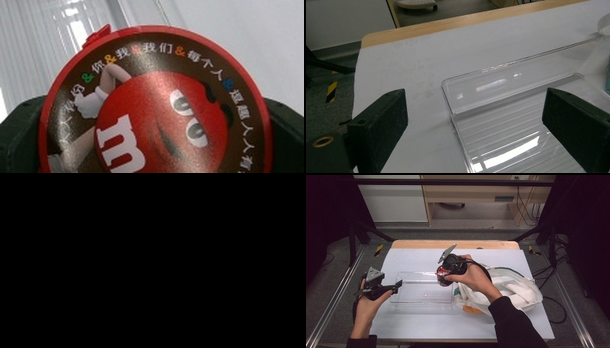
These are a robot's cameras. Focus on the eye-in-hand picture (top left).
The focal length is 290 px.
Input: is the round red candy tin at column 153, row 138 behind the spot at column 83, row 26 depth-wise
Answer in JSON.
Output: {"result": false}
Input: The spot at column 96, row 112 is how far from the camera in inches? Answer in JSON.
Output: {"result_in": 3.2}
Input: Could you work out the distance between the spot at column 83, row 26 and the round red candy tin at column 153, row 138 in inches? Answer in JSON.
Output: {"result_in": 9.3}
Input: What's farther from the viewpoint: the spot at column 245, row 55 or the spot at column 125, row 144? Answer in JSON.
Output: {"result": "spot at column 245, row 55"}
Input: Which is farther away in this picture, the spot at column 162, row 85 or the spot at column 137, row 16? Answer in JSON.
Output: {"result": "spot at column 137, row 16"}
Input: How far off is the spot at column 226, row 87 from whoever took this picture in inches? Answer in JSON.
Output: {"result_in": 3.4}
